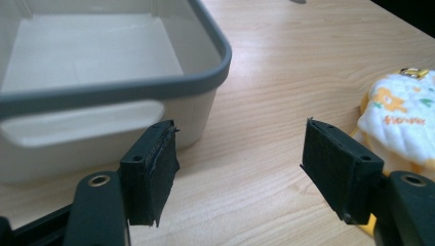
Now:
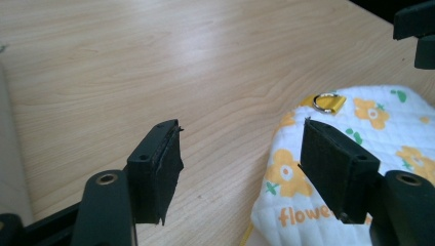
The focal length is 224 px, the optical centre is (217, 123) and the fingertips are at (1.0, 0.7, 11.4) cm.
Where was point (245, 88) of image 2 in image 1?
[329, 70]
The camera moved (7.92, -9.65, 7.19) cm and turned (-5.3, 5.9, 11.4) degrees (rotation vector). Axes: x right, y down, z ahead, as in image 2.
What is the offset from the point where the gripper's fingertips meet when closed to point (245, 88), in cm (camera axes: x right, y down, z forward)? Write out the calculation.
In image 1: (329, 70)
Lens distortion: small
Without the rotation = (329, 70) rotated by (5.3, -5.9, -11.4) degrees = (290, 32)
Disparity in y = 32 - 88 = -56 px
Pixels from centre = 32 - 123 = -91 px
Depth = (focal length · move down - pixels from centre · move ahead) / disparity = (224 · (-9.65) - (-91) · 7.19) / (-56) = (-2161.6 - (-654.29)) / (-56) = -1507.31 / (-56) = 26.9 cm
Right of the camera = (x - centre x) · depth / focal length = (245 - 217) · 26.9 / 224 = 3.4 cm
Down from the camera = (y - centre y) · depth / focal length = (88 - 123) · 26.9 / 224 = -4.2 cm
From the fingertips = (right, down, depth) - fingertips = (3.4, -4.2, 26.9) - (1.0, 0.7, 11.4) = (2.4, -4.9, 15.5) cm
Between the fingers? no
